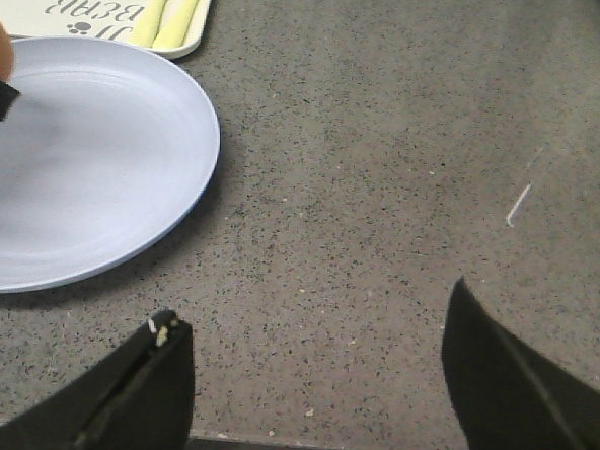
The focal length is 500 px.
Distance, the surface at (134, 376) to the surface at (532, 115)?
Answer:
17.6 inches
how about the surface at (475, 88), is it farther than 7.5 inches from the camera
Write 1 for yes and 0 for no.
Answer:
1
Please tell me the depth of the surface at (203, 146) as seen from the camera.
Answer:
13.8 inches
